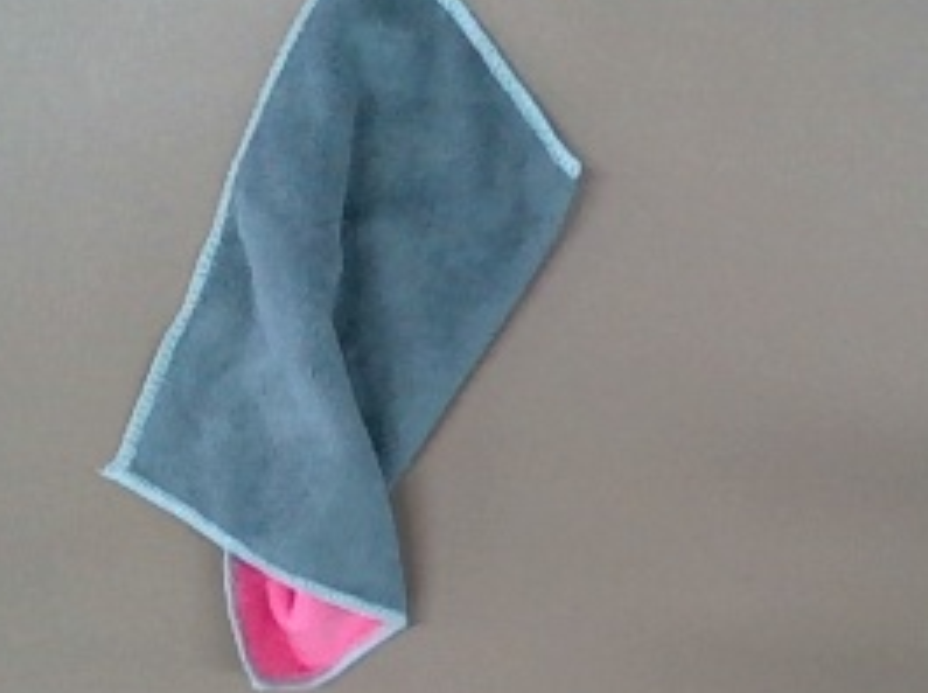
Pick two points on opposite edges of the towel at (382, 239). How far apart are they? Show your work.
Physical size ~ 24.8 cm
Edge pixels: (230, 610), (473, 18)
Size in the image = sqrt((473 - 230)**2 + (610 - 18)**2) = 640 px
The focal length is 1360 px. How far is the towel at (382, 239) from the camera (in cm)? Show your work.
Depth = focal length * physical size / size in the image = 1360 * 24.8 / 640 = 52.7 cm
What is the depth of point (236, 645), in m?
0.557
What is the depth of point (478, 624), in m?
0.551
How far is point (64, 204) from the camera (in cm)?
51.9
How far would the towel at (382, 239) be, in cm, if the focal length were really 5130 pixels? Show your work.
Depth = focal length * physical size / size in the image = 5130 * 24.8 / 640 = 198.8 cm
